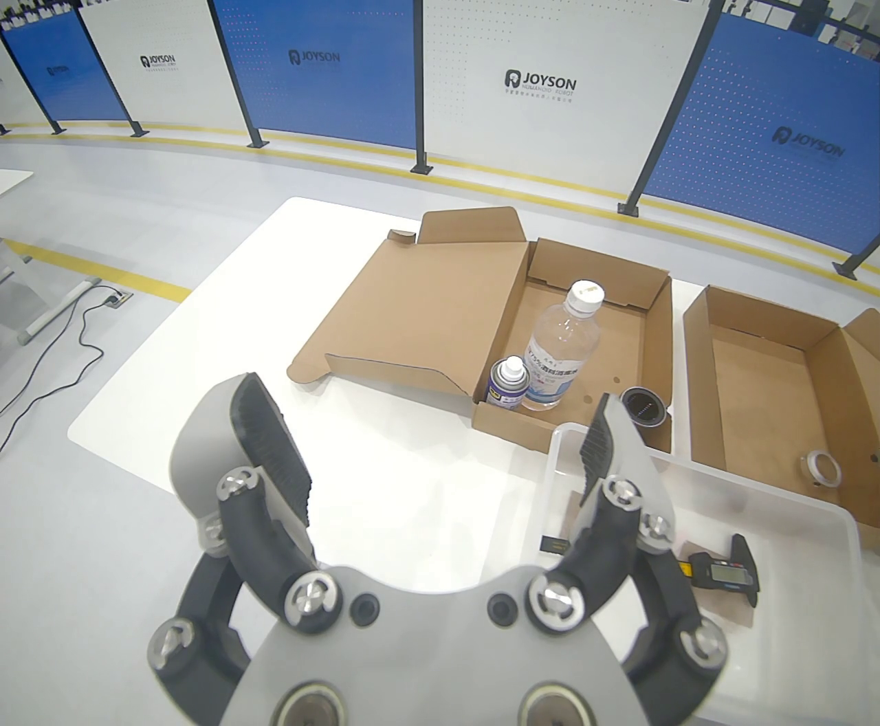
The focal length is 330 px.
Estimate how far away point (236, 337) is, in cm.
50.1
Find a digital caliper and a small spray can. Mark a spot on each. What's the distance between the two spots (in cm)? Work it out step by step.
Digital caliper: at (723, 572), depth ≈ 31.4 cm
Small spray can: at (508, 386), depth ≈ 34.3 cm
Difference in the image plane ≈ 29.1 cm
Depth difference = 34.3 - 31.4 = 2.9 cm
Straight-line distance = √(difference in the image plane² + depth difference²) = √(29.1² + 2.9²) = 29.2 cm
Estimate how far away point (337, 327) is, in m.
0.496
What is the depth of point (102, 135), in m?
2.901
